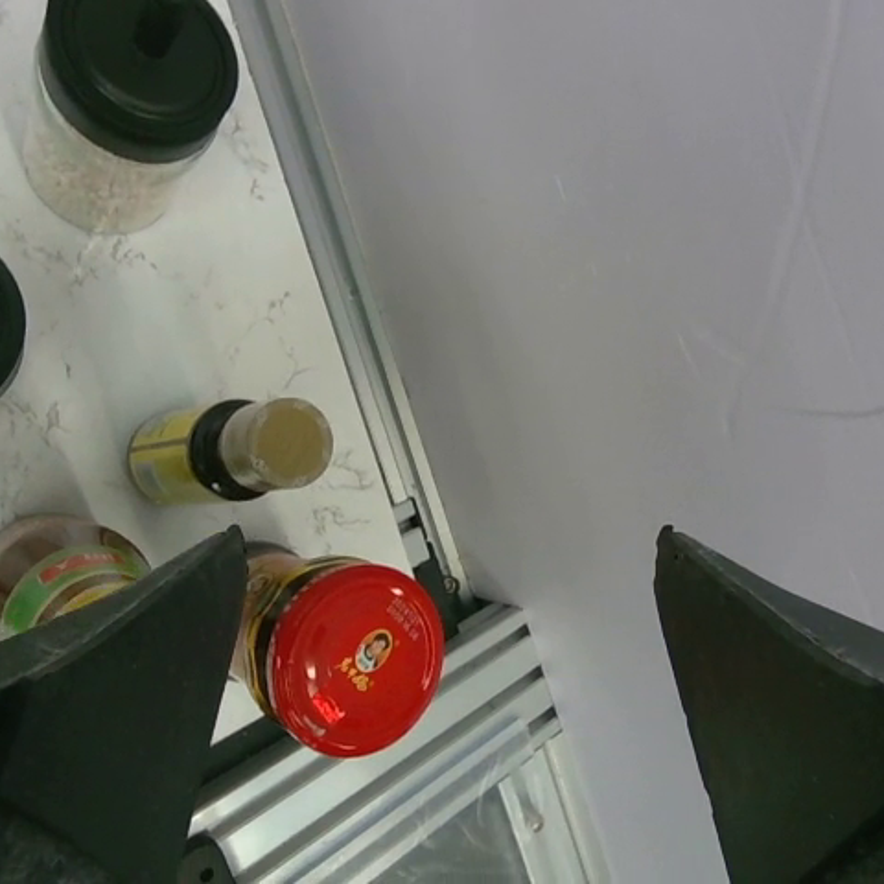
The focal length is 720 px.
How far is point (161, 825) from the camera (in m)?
0.105
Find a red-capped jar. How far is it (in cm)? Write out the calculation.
Location: (339, 649)
Edges: (320, 749), (353, 559)
Size in pixels = sqrt((353 - 320)^2 + (749 - 559)^2) = 193 px
Actual size: about 6.3 cm
Distance from the camera = focal length * actual size / size in pixels = 720 * 6.3 / 193 = 23.5 cm
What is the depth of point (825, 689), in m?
0.080
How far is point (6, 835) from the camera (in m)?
0.070
